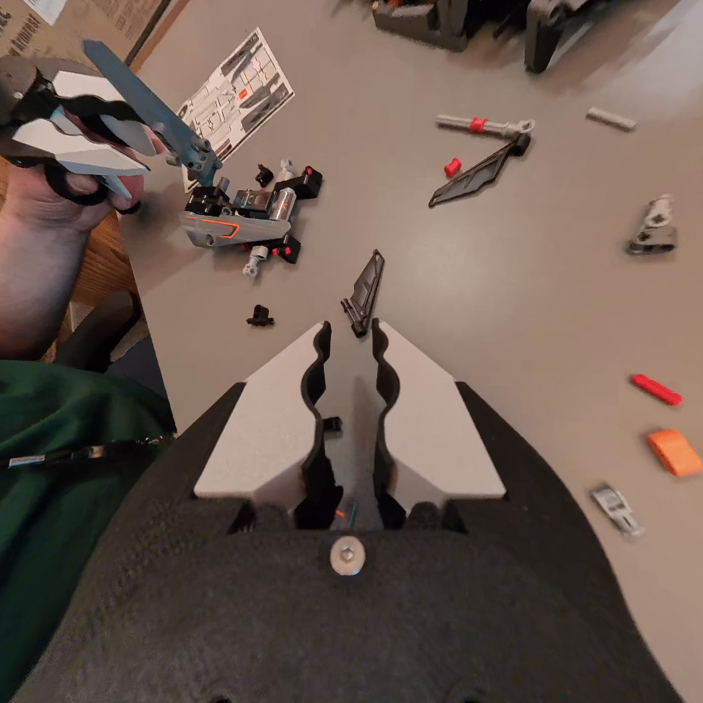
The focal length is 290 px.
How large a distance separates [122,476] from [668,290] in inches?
13.57

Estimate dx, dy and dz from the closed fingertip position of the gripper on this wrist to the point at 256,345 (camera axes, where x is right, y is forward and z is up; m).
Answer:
(-0.071, 0.068, -0.010)

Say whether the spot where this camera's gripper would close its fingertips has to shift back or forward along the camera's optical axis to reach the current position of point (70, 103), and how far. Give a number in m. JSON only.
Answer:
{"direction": "forward", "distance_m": 0.087}

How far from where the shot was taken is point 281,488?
0.066 metres

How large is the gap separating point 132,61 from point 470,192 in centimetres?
65.9

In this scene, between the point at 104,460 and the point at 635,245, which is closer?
the point at 635,245

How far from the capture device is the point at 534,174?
16.2 cm

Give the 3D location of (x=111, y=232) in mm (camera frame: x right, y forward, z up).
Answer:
(-474, 581, 235)

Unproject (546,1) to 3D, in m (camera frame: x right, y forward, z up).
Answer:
(0.098, 0.148, 0.176)

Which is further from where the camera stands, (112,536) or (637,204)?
(637,204)

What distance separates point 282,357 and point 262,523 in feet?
0.185

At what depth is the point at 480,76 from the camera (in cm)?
19.3

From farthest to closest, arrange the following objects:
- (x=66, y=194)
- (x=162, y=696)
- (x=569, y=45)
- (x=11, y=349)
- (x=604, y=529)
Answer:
(x=11, y=349) > (x=66, y=194) > (x=569, y=45) > (x=604, y=529) > (x=162, y=696)

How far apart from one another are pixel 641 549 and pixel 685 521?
0.059 feet

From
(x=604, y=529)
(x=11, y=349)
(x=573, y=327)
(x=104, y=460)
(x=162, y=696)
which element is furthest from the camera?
(x=11, y=349)

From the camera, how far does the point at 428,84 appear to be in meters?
0.210

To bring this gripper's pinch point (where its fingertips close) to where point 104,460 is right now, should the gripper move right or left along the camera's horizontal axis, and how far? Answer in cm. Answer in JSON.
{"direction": "left", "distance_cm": 18.6}

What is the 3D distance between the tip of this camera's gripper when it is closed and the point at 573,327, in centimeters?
10.3

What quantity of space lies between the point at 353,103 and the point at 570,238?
0.667 ft

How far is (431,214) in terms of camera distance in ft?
0.602

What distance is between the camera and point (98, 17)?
44.1 centimetres

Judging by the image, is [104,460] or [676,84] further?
[104,460]

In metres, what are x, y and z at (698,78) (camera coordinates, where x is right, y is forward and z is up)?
(0.163, 0.139, 0.128)

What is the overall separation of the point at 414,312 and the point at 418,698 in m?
0.153

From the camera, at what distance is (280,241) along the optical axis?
215 millimetres

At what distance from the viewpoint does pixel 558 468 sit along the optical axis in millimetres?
126

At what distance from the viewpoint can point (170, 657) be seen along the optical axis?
3.9 cm
